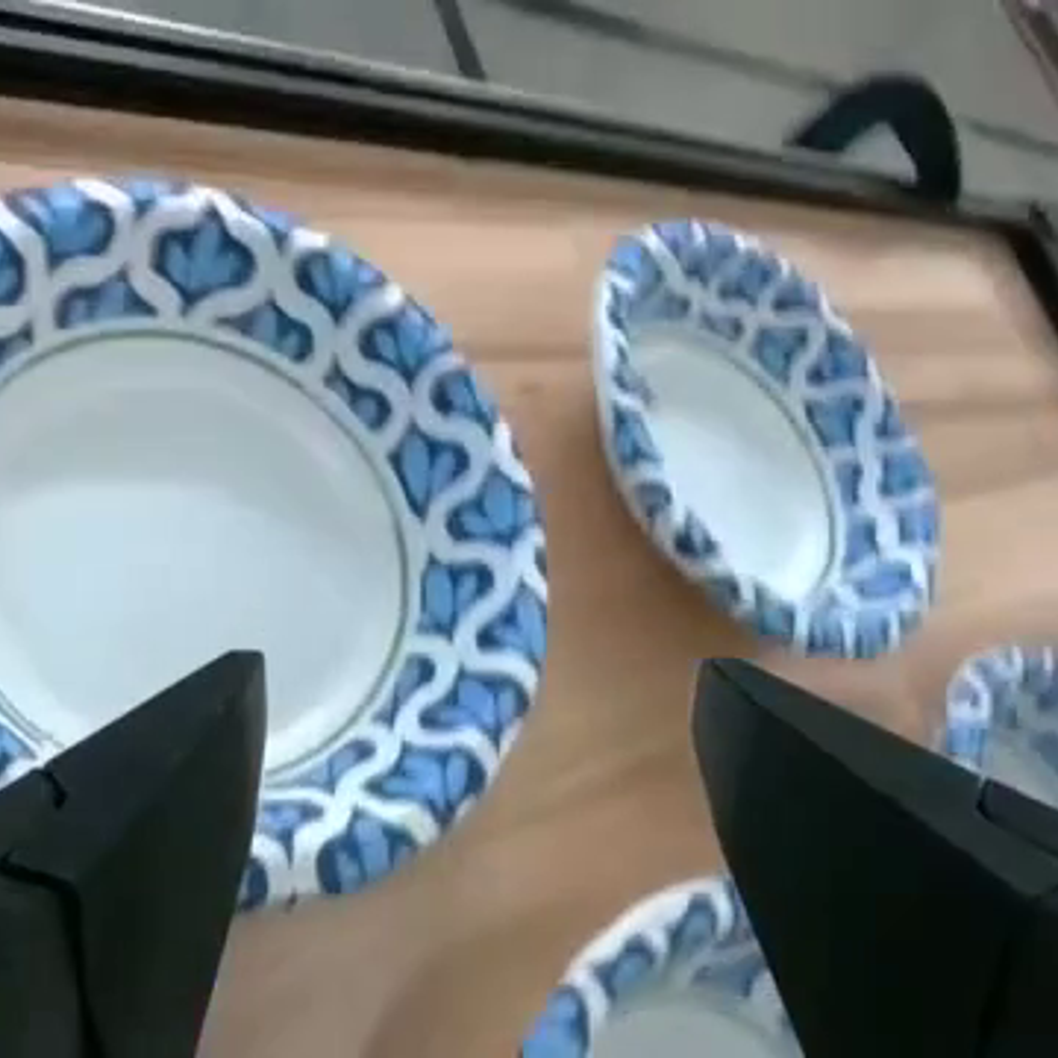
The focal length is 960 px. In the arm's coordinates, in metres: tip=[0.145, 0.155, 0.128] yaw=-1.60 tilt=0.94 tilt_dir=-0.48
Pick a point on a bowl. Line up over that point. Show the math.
Bowl: at (762, 451)
Spot straight below the gripper: (135, 865)
Error right in the image ≈ 0.249 m
Error up in the image ≈ 0.188 m
Image right, in the arm's axes = (cos(yaw), sin(yaw)) = (cos(-1.60), sin(-1.60)) = (-0.029, -1.000)
Image up, in the arm's axes = (-sin(yaw), cos(yaw)) = (1.000, -0.029)
Move = error right × image right + error up × image up = 0.249 × (-0.029, -1.000) + 0.188 × (1.000, -0.029) = (0.181, -0.254) m
Target = tip + move = (0.145, 0.155) + (0.181, -0.254) = (0.326, -0.099) m
Length of the move = √(0.181² + (-0.254)²) = 0.312 m
Lined up before moving (within 0.02 m)? 0.312 ≥ 0.02, so no
